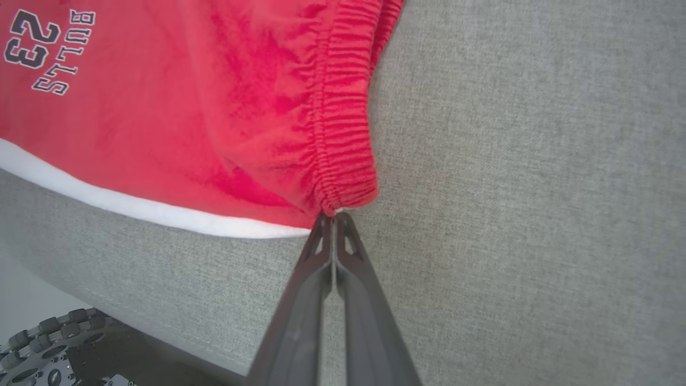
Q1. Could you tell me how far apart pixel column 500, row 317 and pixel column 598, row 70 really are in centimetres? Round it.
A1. 10cm.

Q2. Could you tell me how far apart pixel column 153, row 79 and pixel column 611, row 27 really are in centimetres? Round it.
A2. 22cm.

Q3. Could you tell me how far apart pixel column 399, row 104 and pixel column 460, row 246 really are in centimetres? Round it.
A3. 6cm.

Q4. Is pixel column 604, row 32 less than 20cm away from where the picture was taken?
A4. Yes.

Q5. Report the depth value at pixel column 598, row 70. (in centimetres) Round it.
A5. 10cm.

